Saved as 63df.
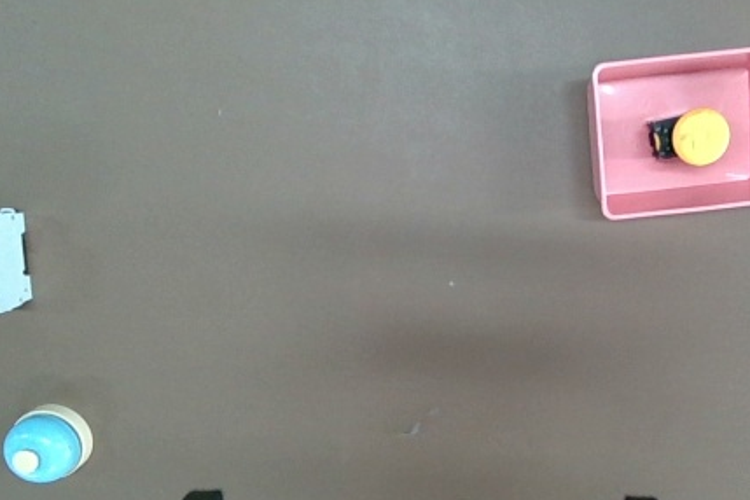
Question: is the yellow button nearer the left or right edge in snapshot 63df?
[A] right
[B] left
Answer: [A]

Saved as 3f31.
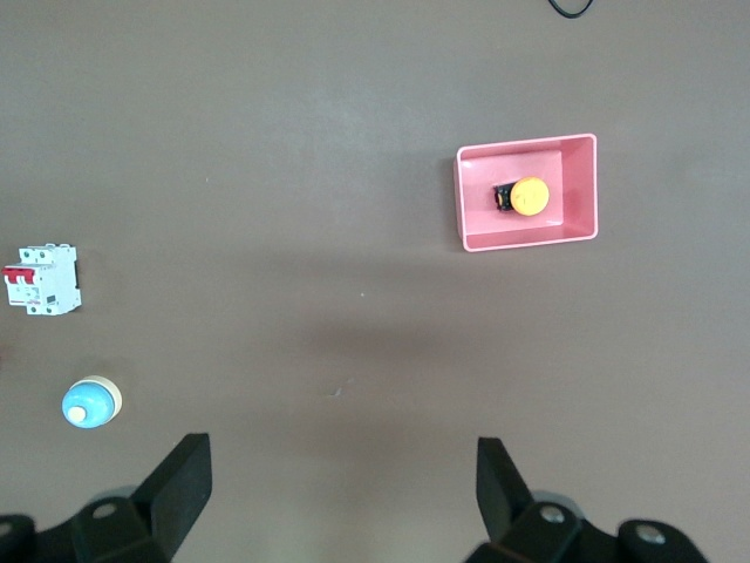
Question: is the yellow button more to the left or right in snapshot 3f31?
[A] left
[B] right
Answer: [B]

